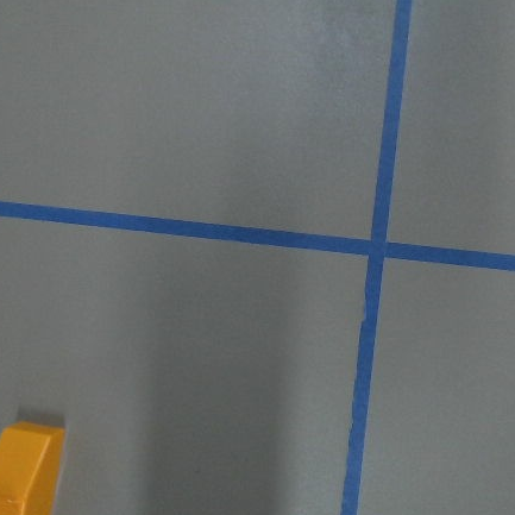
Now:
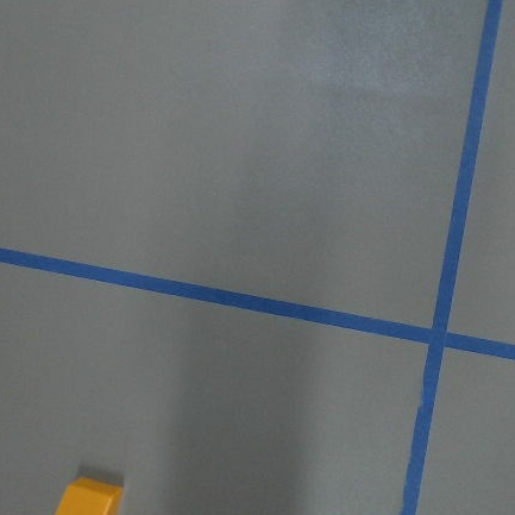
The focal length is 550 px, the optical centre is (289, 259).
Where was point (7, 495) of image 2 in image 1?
out of view
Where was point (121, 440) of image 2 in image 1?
[59, 381]
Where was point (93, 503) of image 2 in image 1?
[31, 444]
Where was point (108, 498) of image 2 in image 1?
[47, 438]
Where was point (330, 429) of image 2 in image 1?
[272, 352]
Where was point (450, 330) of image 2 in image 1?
[389, 239]
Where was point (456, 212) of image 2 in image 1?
[388, 117]
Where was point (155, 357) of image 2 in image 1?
[87, 293]
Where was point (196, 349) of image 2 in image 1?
[129, 281]
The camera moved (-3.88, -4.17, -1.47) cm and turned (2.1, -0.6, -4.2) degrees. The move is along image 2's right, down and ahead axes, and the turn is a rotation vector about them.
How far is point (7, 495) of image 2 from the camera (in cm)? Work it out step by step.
Match in image 1: out of view, so can't triangulate
Estimated depth ≈ 37.5 cm
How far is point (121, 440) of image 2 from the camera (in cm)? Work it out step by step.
Match in image 1: (59, 381)
Lens distortion: small
With the camera's turn undone = (59, 381) rotated by (-2.1, 0.6, 4.2) degrees = (55, 385)
Parallax in x = 55 - 121 = -66 px
Pixels from centre = 55 - 289 = -234 px
Depth = (focal length × move right - pixels from centre × move ahead) / parallax = (550 × (-3.88) - (-234) × (-1.47)) / (-66) = (-2134 - 343.98) / (-66) = -2477.98 / (-66) = 37.5 cm
